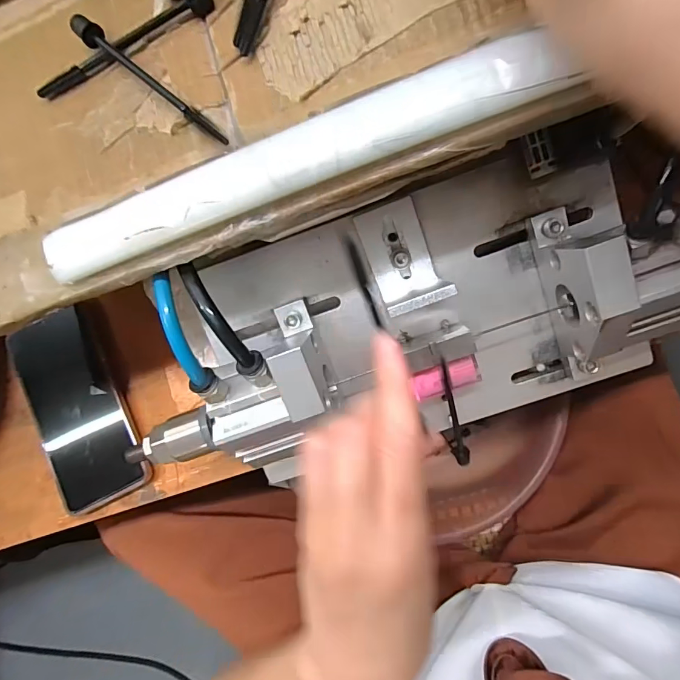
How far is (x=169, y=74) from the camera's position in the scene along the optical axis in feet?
0.697

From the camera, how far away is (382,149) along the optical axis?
178 mm

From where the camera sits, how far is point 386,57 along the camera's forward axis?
190mm

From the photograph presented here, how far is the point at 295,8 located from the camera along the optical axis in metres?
0.201

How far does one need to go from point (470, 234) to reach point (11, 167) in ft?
0.845

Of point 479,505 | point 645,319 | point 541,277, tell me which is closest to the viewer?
point 645,319

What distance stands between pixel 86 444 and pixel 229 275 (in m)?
0.201

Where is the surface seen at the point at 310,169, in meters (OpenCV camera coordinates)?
(-0.012, -0.073, 0.182)

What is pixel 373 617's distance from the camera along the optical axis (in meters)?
0.159

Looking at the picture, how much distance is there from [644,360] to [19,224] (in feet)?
1.232

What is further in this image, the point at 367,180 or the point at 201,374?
the point at 201,374

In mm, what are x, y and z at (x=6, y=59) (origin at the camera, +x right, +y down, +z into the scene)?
(-173, -146, 230)

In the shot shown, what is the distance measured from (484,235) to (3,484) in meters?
0.436

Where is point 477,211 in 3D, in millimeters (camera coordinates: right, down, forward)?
(88, -81, 264)

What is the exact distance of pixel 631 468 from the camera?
394 mm

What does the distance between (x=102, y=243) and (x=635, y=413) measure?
460 mm

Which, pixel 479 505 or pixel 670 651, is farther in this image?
pixel 479 505

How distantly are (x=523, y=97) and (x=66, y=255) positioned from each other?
0.213 metres

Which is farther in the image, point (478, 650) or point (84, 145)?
point (478, 650)

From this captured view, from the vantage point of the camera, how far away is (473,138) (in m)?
0.179

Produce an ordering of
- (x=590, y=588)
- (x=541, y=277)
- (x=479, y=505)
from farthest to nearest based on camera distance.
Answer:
(x=479, y=505), (x=590, y=588), (x=541, y=277)

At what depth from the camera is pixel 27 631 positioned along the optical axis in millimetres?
1174

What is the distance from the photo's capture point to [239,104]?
0.674 ft
